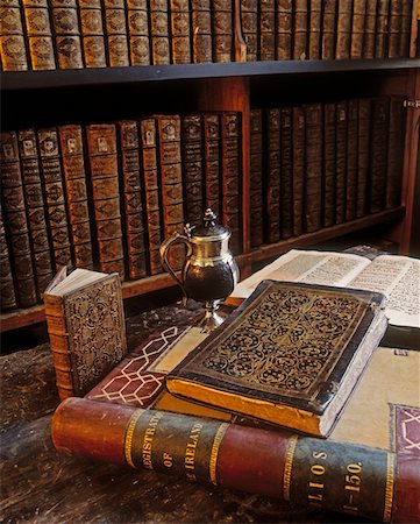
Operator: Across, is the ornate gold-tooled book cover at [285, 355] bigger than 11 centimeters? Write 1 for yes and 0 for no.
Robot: 1
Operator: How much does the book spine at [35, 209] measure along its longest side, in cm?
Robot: It measures roughly 25.9 centimeters.
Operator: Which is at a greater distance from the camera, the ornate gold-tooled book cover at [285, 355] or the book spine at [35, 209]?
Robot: The book spine.
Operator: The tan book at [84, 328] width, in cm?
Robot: Something like 10.2 centimeters.
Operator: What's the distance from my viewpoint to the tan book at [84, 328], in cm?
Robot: Roughly 116.2 centimeters.
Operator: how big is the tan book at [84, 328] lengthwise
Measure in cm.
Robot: It's 16.5 centimeters long.
